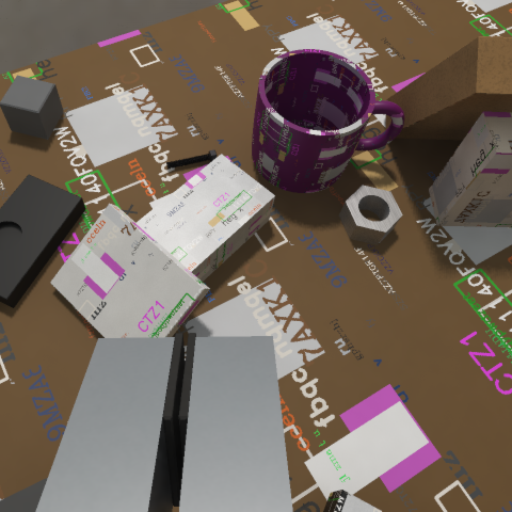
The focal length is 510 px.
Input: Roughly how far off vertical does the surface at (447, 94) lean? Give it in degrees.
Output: 0
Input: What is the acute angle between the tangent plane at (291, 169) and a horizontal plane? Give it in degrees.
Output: 88
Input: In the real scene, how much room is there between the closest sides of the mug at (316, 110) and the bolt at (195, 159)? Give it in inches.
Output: 1.2
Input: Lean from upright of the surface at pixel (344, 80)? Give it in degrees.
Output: 0
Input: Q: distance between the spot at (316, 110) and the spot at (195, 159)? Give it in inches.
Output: 4.5
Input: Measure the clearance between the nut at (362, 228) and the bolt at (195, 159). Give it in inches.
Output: 4.3
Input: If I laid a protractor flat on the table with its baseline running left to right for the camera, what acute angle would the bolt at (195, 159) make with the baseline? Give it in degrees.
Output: 19
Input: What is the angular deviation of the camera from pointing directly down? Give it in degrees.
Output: 29
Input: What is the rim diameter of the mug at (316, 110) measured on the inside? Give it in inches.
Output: 3.1
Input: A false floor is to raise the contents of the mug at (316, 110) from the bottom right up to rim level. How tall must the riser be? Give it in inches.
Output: 2.8
